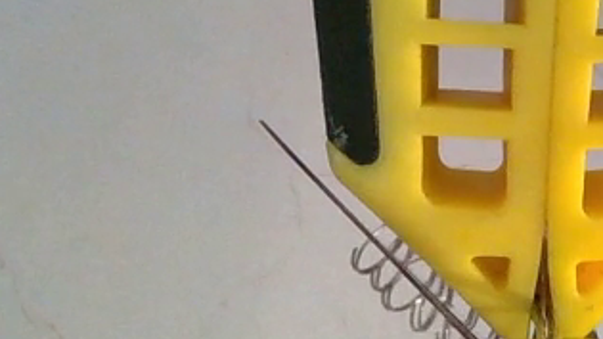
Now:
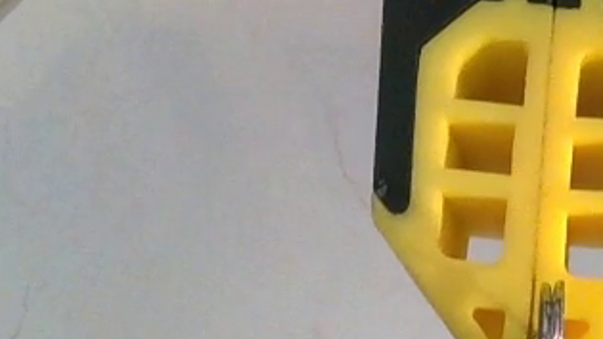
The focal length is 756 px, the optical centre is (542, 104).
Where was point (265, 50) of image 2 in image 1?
out of view
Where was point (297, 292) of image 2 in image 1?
[224, 81]
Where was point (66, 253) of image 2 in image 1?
out of view
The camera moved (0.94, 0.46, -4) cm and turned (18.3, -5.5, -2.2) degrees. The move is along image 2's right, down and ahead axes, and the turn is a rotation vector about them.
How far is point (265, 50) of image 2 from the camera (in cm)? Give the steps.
Match in image 1: out of view, so can't triangulate
Depth by eye: about 74.9 cm
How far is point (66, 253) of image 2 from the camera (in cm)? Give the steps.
Match in image 1: out of view, so can't triangulate
Depth by eye: about 57.5 cm
